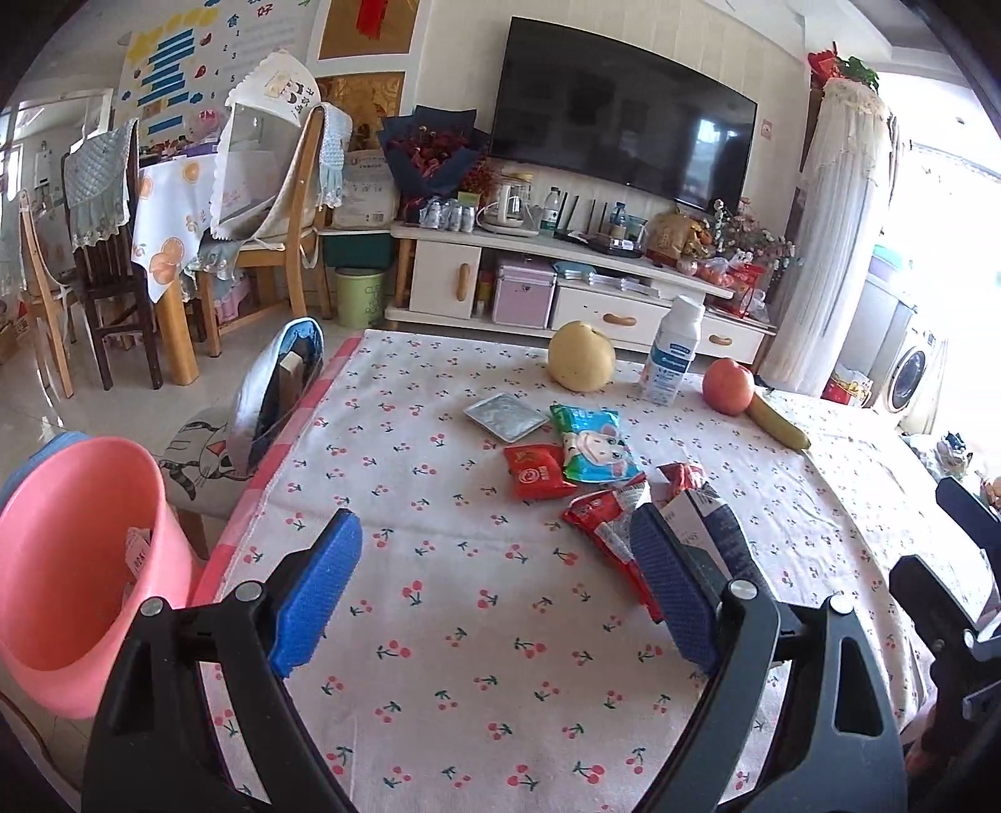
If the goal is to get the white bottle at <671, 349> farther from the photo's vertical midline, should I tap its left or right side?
left
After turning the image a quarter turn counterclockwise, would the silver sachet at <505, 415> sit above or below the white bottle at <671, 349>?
below
